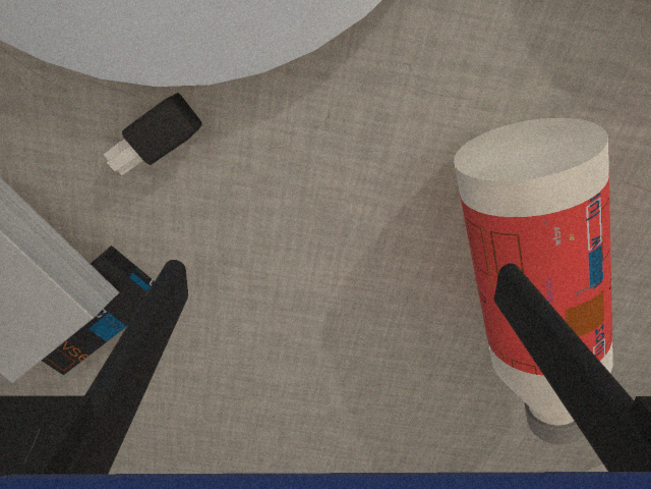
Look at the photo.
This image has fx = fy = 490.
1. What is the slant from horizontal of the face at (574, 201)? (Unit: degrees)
14 degrees.
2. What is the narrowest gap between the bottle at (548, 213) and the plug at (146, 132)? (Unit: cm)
10.8 cm.
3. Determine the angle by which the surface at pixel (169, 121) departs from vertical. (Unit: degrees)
88 degrees.
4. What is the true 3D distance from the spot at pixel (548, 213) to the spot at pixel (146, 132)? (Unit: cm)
16.2 cm.
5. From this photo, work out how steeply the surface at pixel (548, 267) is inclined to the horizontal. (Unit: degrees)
8 degrees.
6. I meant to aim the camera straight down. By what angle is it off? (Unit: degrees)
31 degrees.
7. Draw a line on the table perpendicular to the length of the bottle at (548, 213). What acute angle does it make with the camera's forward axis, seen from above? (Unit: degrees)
73 degrees.
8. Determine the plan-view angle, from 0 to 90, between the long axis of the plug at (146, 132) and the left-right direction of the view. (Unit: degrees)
33 degrees.
